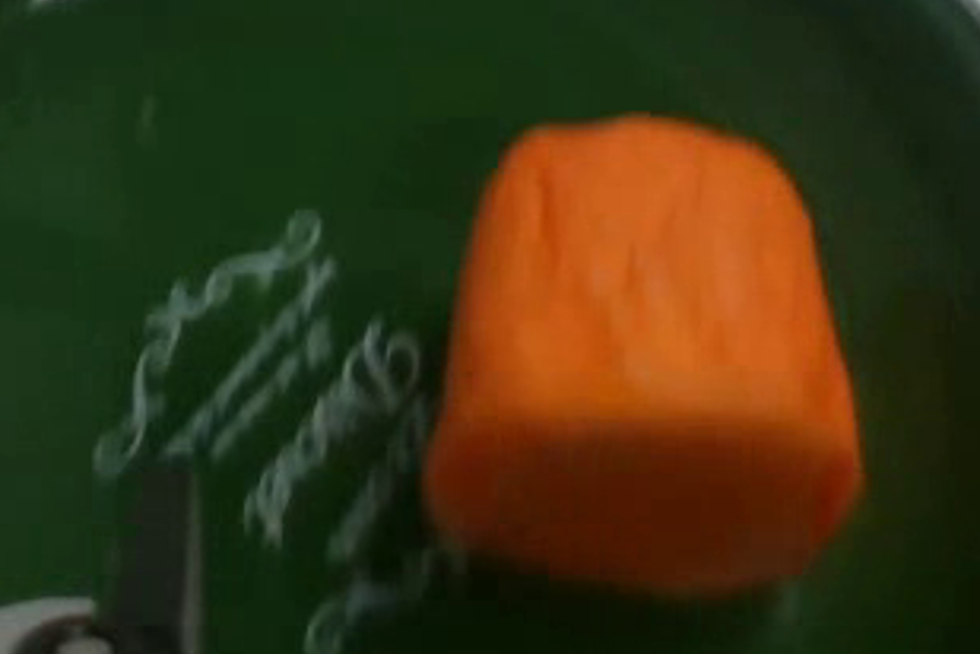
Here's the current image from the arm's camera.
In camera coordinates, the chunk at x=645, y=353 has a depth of 24 centimetres.
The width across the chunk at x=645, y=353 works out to 5 centimetres.
